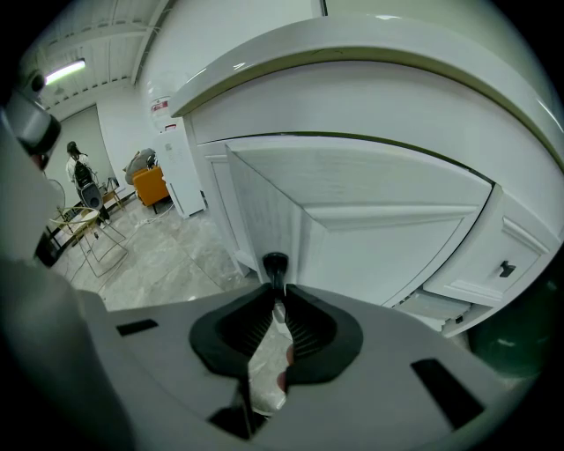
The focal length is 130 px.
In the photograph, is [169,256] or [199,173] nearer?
[199,173]

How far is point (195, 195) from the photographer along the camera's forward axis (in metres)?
1.21

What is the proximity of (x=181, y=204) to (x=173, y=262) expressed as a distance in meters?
0.63

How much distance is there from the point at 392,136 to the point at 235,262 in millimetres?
695

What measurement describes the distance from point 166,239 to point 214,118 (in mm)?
1220

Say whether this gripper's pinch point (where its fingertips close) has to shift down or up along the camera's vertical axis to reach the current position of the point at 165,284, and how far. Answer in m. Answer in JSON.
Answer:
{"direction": "down", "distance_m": 0.347}

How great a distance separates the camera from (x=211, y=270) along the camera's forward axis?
72.9 centimetres

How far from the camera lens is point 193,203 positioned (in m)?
1.22

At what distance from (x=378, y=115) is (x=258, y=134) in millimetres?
176

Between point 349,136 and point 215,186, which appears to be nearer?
point 349,136

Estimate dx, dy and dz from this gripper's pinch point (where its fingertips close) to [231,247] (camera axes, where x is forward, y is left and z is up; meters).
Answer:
(0.435, 0.210, -0.063)

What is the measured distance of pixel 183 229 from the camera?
3.504 ft

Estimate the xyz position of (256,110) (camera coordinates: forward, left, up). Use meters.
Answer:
(0.173, 0.040, 0.174)

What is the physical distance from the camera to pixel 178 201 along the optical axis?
110.5 centimetres

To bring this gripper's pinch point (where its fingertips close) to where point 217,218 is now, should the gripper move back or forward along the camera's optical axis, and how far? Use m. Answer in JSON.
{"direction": "forward", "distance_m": 0.348}

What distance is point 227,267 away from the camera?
750 mm

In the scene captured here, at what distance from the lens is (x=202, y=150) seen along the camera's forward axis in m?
0.30

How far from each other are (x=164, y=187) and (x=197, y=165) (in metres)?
1.62

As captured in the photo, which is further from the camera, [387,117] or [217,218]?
[217,218]

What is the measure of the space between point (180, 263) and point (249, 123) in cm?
97.8

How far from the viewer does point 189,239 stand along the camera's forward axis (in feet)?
3.16

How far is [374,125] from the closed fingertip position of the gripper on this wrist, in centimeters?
19.6

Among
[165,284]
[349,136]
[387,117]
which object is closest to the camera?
[387,117]

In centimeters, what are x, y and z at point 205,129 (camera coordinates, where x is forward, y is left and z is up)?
(25.0, 17.8, 21.3)

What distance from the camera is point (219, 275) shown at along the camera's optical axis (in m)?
0.70

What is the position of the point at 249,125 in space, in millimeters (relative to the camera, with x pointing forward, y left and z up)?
(195, 55, 163)

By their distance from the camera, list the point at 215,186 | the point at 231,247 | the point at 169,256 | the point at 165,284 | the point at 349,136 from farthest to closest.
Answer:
the point at 169,256, the point at 165,284, the point at 231,247, the point at 215,186, the point at 349,136
